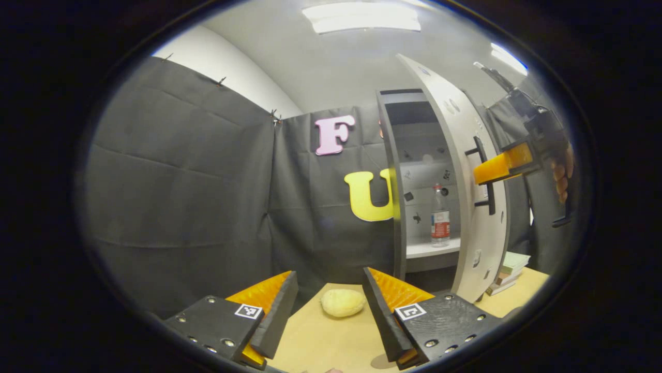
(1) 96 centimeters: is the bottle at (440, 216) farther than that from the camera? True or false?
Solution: false
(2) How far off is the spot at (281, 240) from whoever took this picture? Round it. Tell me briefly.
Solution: Approximately 93 centimeters.
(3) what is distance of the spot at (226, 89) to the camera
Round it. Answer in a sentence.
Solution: That's 74 centimeters.
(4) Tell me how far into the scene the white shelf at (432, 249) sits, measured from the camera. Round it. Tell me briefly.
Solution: Looks like 40 centimeters.
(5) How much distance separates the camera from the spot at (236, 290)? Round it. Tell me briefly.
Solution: Maybe 60 centimeters.
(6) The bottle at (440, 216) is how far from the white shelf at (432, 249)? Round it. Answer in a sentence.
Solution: My estimate is 12 centimeters.
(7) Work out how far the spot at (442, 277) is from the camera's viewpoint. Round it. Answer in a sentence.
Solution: The camera is 45 centimeters from the spot at (442, 277).
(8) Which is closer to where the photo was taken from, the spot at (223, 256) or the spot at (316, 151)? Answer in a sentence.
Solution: The spot at (223, 256) is in front.
